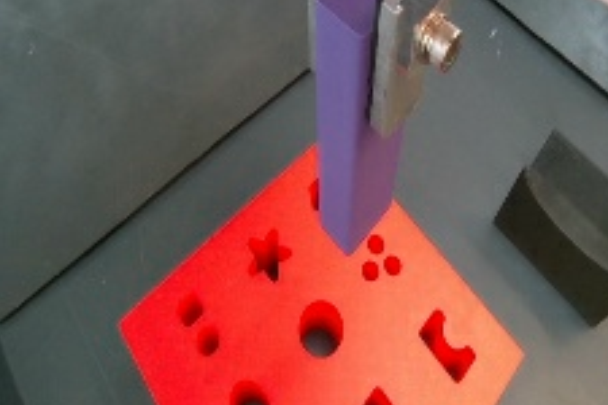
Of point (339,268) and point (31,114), point (31,114) is higher.
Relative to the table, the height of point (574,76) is 0.000 m.
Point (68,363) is 0.000 m above the table.
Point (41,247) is 0.022 m above the table.
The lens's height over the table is 0.381 m.
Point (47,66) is 0.100 m above the table.
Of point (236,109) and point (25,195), point (236,109) is lower.
